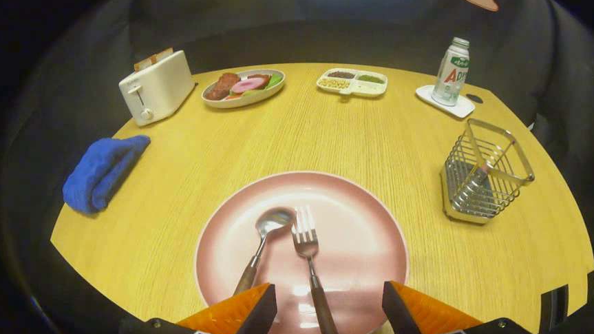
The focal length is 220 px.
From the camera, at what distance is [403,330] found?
0.237ft

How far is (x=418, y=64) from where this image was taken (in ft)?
1.92

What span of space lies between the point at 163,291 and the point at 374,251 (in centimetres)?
23.6

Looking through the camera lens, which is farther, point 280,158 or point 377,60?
point 377,60

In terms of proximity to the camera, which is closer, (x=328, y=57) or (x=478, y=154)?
(x=478, y=154)

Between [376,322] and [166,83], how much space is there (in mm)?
560

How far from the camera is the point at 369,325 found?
0.413 ft

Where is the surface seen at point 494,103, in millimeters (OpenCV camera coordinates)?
(616, -274, 474)

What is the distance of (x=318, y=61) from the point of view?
0.65 m

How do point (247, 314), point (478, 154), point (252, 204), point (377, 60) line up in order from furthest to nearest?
point (377, 60) > point (252, 204) > point (478, 154) > point (247, 314)

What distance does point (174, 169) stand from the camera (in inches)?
12.36

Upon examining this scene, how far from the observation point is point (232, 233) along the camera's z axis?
21.5cm

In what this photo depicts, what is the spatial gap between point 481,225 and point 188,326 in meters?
0.31

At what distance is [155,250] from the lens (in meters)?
0.21

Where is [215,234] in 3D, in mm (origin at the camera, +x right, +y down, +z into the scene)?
(-87, 75, 207)

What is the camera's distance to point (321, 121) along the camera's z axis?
14.85 inches

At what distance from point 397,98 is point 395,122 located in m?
0.13

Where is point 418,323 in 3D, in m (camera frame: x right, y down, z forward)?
(0.055, 0.085, 0.067)

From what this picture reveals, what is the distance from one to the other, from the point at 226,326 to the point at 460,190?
0.828 ft

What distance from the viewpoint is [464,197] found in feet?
0.62

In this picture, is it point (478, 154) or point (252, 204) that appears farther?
point (252, 204)

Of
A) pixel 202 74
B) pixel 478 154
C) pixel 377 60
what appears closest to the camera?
pixel 478 154

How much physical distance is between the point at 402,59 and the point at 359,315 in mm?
771
